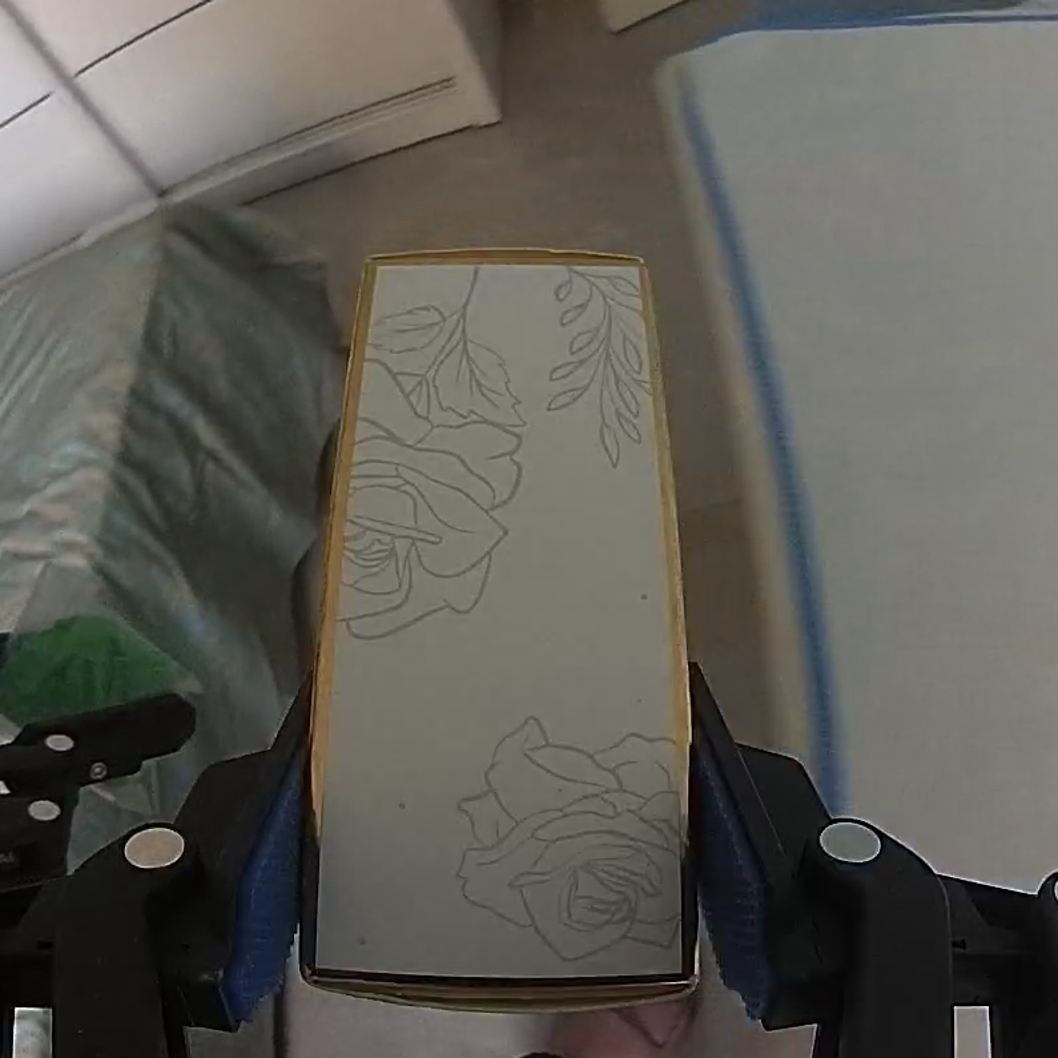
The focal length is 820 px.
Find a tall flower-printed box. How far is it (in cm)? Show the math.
Position in the image: (503, 622)
Edge pixels: (320, 634), (685, 627)
Span in the image = √((685 - 320)² + (634 - 627)²) = 365 px
True span ≈ 4.7 cm
Depth = focal length × true span / span in the image = 820 × 4.7 / 365 = 10.6 cm
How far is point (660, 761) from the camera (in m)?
0.09
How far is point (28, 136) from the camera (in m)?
1.51
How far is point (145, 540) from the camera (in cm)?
82.2
